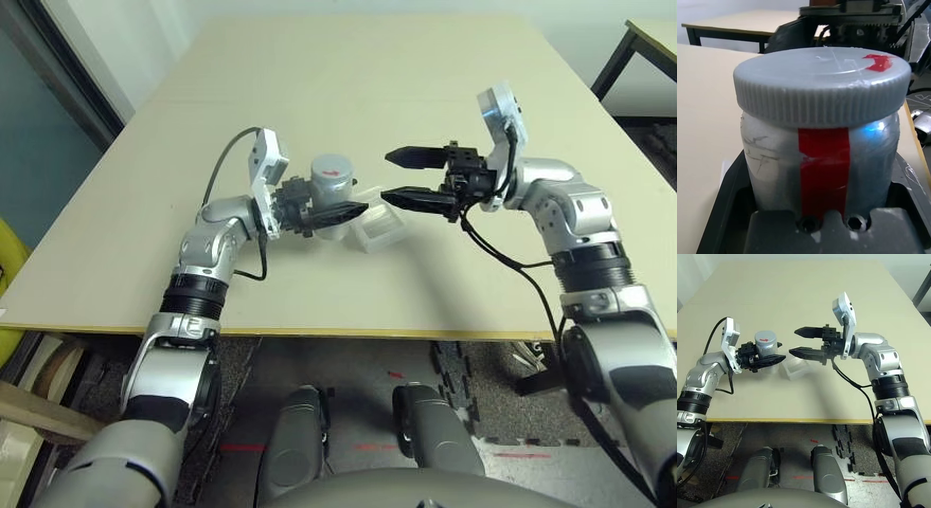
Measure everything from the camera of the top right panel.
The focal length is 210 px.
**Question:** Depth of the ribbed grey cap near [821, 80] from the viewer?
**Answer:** Roughly 2.3 in.

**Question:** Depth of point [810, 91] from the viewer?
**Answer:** Roughly 2.1 in.

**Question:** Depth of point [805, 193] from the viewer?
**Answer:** Roughly 2.7 in.

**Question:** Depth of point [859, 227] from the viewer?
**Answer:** Roughly 2.4 in.

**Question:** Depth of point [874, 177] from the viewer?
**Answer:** Roughly 2.8 in.

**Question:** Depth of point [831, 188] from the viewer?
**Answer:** Roughly 2.6 in.

